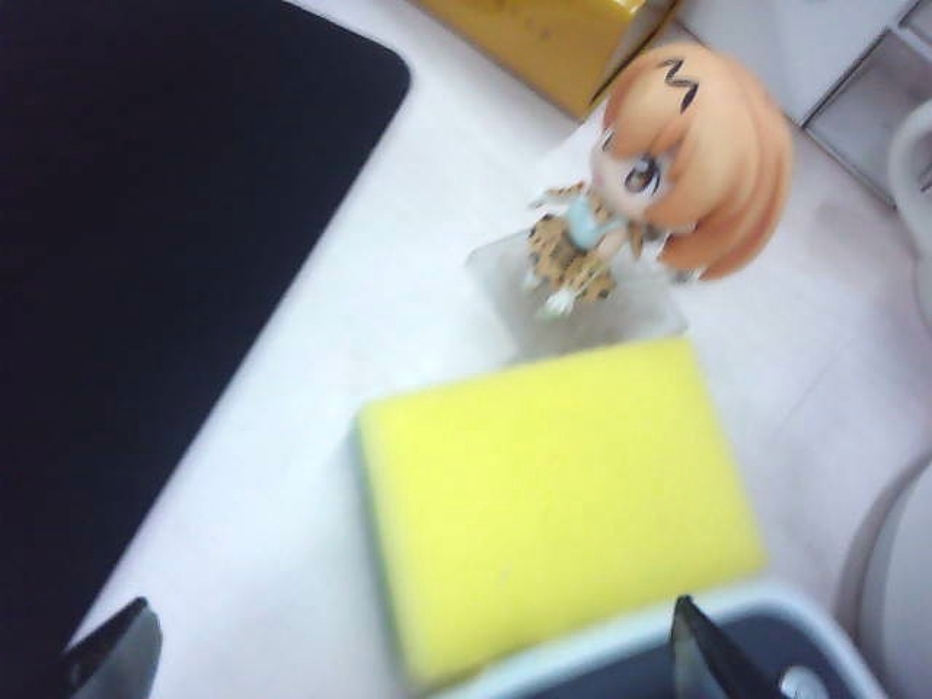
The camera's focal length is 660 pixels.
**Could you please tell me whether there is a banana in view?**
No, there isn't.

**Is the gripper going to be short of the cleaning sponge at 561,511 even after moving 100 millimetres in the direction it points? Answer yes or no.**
No.

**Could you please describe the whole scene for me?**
A yellow sponge lies on a white surface next to a small figurine with orange hair and a spotted outfit. A large flat black object covers the left side, and a light-rimmed item with a dark interior sits at the bottom. Part of a yellow box-like object is at the top, and the dark tips of what look like gripper fingers show along the bottom edge.

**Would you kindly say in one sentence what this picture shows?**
It shows a slightly blurry view of a white surface holding a yellow sponge, a small orange-haired figurine and a large flat black object.

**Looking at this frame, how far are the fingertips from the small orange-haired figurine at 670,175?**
120 millimetres.

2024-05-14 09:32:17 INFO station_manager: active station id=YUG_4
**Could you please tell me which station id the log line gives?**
The station id in the log line is YUG_4.

